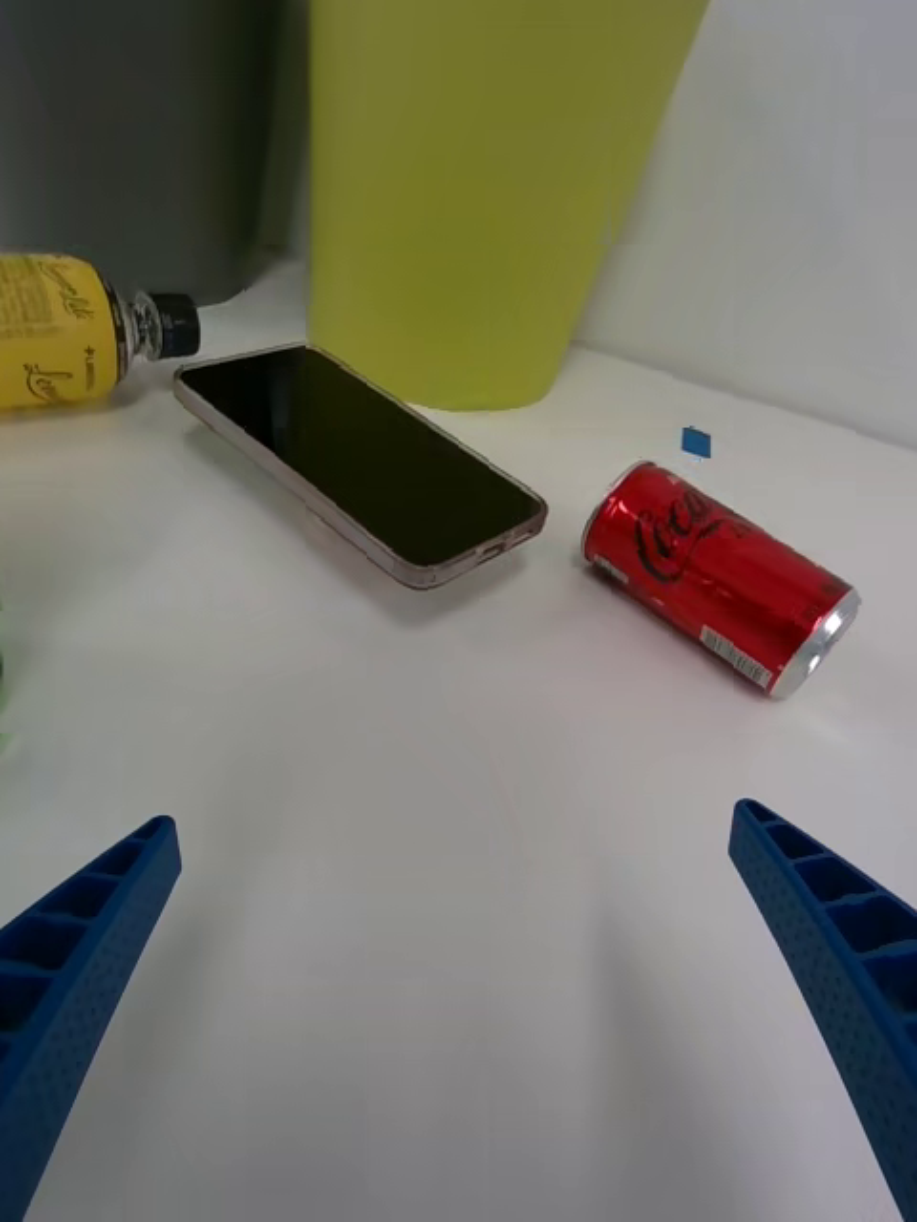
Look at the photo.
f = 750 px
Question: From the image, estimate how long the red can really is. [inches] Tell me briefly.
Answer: Somewhere around 4.2 in.

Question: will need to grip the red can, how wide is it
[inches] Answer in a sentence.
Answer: That'd be about 2.1 in.

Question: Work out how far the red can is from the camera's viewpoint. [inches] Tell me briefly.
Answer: Roughly 11.6 in.

